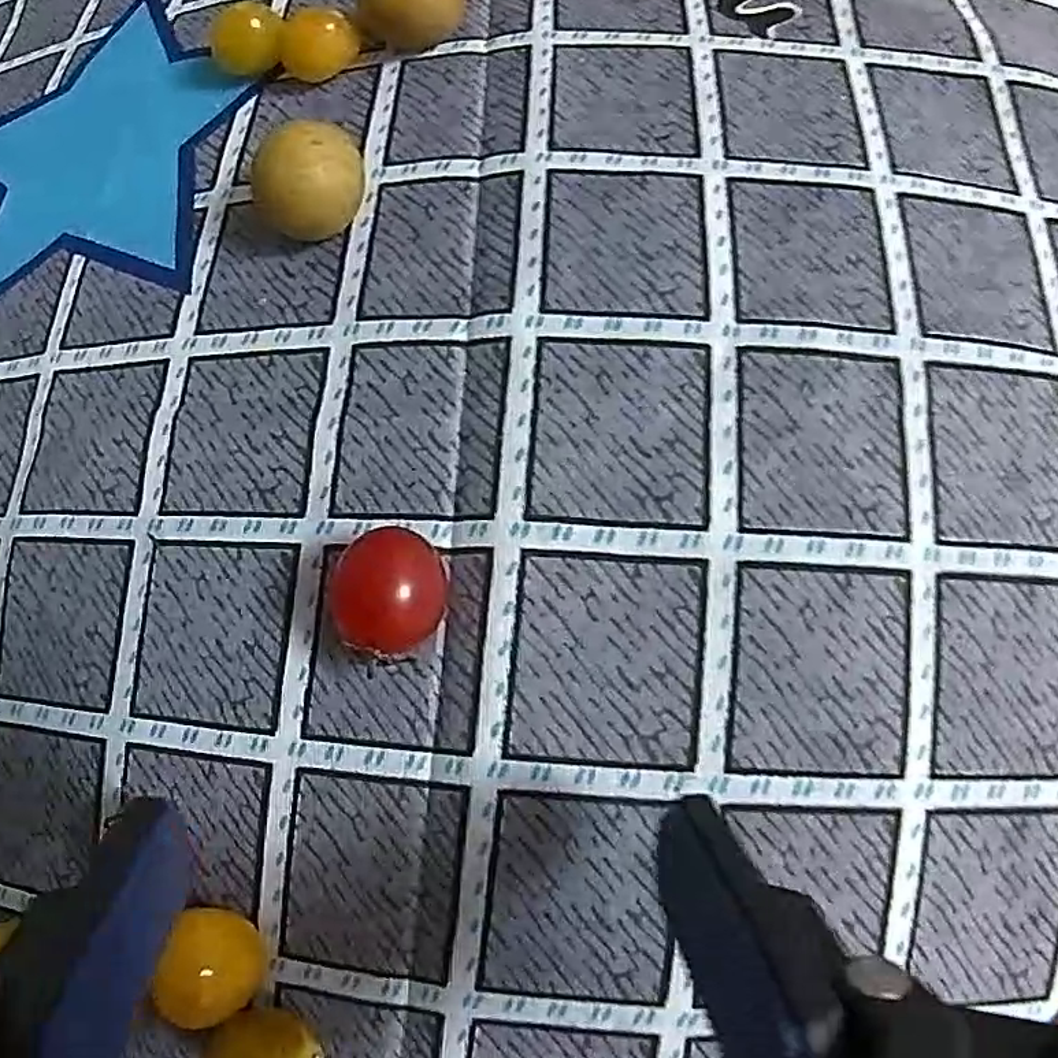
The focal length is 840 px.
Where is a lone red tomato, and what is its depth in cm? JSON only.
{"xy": [388, 589], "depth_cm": 14.1}
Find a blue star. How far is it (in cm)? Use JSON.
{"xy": [92, 170], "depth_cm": 20.4}
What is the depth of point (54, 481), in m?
0.182
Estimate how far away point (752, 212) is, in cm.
15.5
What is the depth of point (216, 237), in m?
0.187
